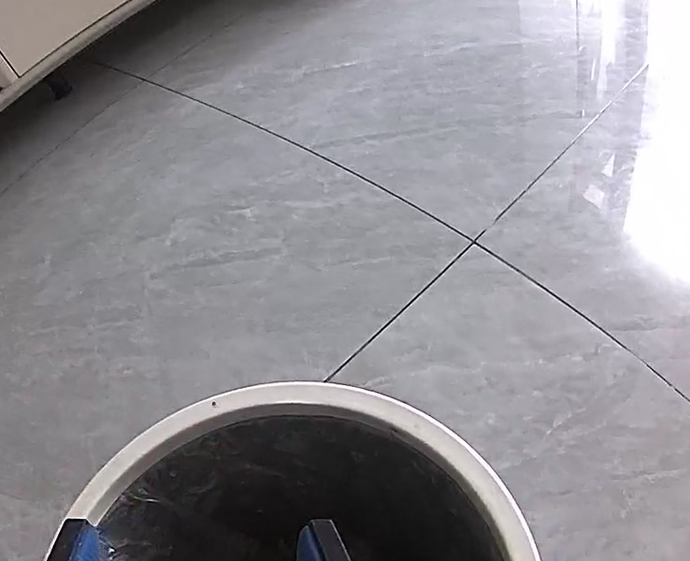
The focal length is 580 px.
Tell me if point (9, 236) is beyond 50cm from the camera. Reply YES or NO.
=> YES
